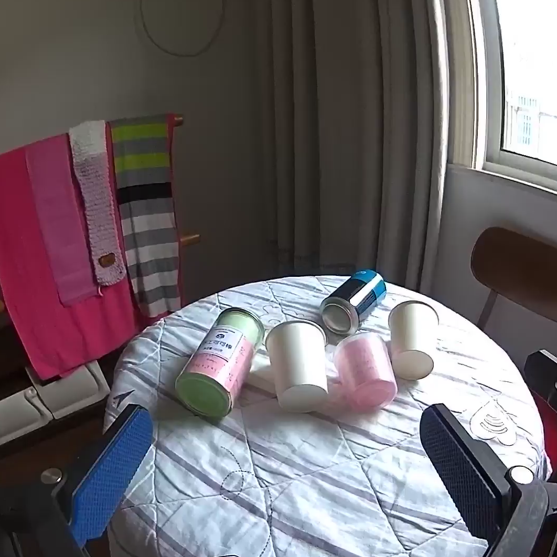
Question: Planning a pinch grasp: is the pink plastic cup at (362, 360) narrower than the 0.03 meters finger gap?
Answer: No.

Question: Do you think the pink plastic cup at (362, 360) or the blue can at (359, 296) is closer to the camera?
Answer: The pink plastic cup.

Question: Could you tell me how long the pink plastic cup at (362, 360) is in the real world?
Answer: 0.084 meters.

